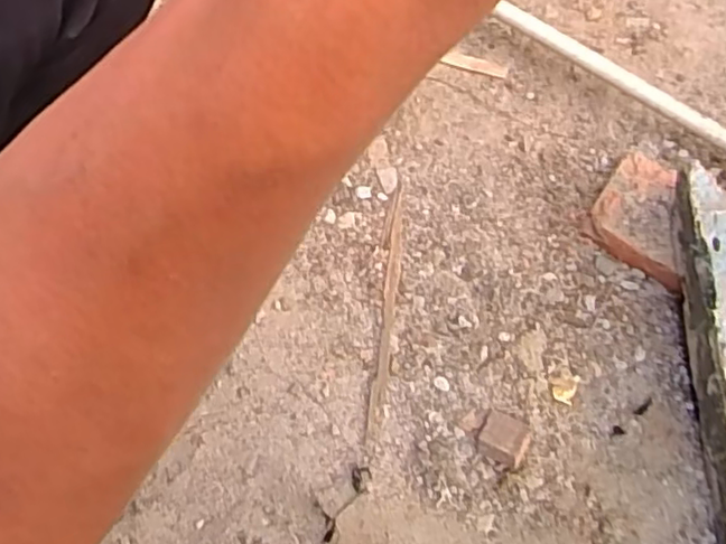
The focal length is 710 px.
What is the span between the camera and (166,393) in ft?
0.492

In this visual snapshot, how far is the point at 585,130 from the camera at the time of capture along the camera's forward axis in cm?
62.7

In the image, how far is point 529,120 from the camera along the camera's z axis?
0.634 metres

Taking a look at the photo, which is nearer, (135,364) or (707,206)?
(135,364)

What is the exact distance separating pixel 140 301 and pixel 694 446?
0.483m

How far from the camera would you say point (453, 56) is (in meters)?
0.654

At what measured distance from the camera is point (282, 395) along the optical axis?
551mm

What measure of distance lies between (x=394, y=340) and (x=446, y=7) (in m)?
0.465

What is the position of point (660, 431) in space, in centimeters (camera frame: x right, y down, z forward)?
(21.6, 11.6, 51.8)

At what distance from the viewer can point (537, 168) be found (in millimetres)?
615

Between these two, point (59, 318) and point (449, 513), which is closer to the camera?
point (59, 318)

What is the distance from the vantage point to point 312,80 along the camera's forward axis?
10.9 centimetres

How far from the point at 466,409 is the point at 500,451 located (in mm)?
40

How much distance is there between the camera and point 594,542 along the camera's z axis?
489mm

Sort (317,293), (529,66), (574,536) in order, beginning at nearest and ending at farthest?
(574,536), (317,293), (529,66)

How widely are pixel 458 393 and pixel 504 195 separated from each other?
0.584ft

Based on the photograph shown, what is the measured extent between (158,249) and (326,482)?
42.5 cm

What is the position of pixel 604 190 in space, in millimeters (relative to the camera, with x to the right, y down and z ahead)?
(196, -66, 579)

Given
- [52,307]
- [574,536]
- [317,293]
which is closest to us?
[52,307]

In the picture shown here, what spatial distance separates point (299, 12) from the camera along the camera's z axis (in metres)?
0.103

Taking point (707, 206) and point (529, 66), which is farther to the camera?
point (529, 66)

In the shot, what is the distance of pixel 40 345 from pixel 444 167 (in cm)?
51.6

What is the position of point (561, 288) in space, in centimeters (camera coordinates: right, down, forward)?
(16.0, 1.3, 57.3)
